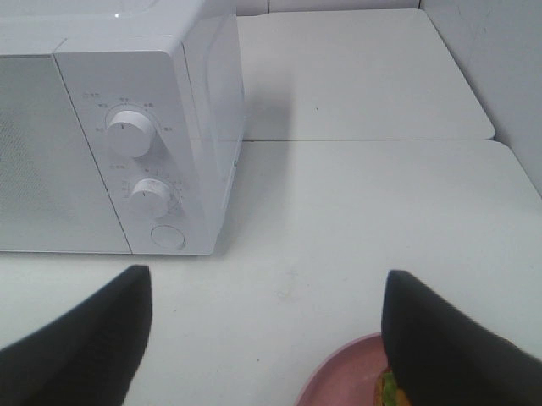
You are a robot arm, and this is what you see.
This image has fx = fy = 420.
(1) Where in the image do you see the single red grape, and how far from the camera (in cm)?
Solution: Not in frame
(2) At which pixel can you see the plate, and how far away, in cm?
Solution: x=339, y=375, 36.2 cm
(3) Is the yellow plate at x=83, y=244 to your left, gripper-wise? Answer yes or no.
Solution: Not in view
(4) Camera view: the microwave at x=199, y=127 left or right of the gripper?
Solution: Left
